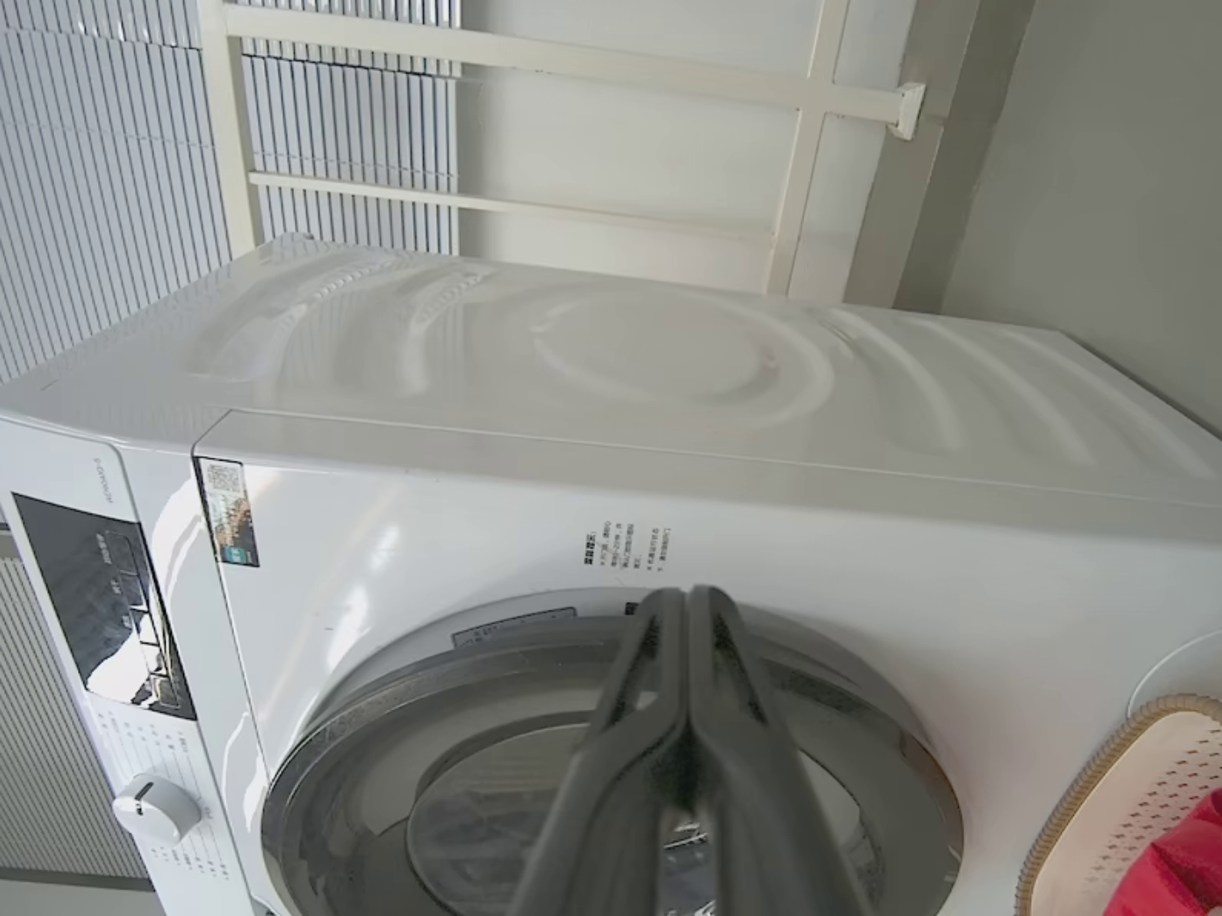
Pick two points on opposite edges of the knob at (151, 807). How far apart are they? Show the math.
True size ≈ 5.6 cm
Edge pixels: (122, 788), (187, 832)
Size in the image = √((187 - 122)² + (832 - 788)²) = 78 px
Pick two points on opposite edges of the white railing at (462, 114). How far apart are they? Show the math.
True size ≈ 100.8 cm
Edge pixels: (209, 114), (918, 114)
Size in the image = 918 - 209 = 709 px
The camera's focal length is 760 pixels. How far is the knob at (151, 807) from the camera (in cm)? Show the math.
Distance from the camera = focal length · true size / size in the image = 760 · 5.6 / 78 = 54.6 cm
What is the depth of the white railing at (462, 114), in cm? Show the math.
Distance from the camera = focal length · true size / size in the image = 760 · 100.8 / 709 = 108.1 cm
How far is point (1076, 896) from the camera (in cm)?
56.0
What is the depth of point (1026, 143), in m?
0.926
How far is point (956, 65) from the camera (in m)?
0.971
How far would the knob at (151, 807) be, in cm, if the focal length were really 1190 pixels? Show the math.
Distance from the camera = focal length · true size / size in the image = 1190 · 5.6 / 78 = 85.4 cm
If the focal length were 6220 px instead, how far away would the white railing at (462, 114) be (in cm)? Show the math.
Distance from the camera = focal length · true size / size in the image = 6220 · 100.8 / 709 = 884.3 cm
